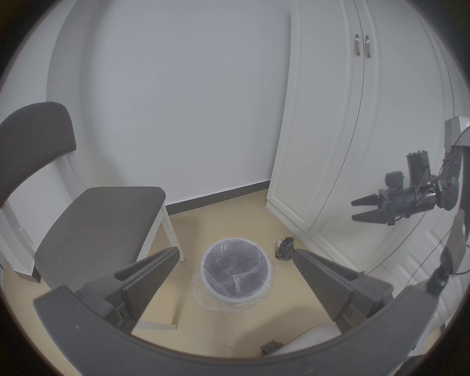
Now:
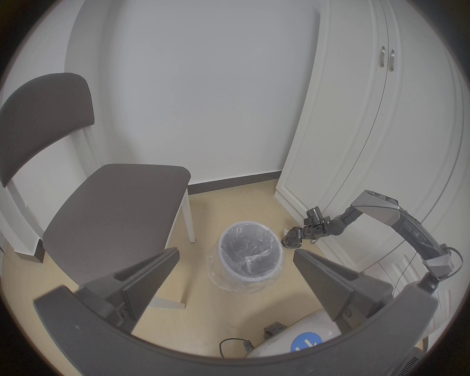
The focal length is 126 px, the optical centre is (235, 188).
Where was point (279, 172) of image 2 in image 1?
[268, 182]
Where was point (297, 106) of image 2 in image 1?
[280, 112]
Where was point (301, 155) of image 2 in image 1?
[288, 162]
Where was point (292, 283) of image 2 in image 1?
[290, 298]
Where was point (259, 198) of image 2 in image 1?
[250, 210]
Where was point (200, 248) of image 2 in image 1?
[189, 267]
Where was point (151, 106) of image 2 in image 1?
[131, 127]
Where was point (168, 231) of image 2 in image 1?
[136, 254]
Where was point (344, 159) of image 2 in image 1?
[331, 160]
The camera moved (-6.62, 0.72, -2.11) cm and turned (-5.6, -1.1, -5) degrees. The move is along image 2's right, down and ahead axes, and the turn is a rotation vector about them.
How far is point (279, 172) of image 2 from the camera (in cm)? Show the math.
Match in image 1: (268, 182)
Lens distortion: small
Without the rotation = (268, 182) rotated by (5.6, 1.1, 5) degrees = (272, 173)
Disparity in x = 272 − 279 = -7 px, too small to triangulate
Depth ≈ 120.5 cm
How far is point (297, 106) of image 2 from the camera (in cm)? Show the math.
Match in image 1: (280, 112)
Lens distortion: too large to triangulate
Depth ≈ 79.6 cm
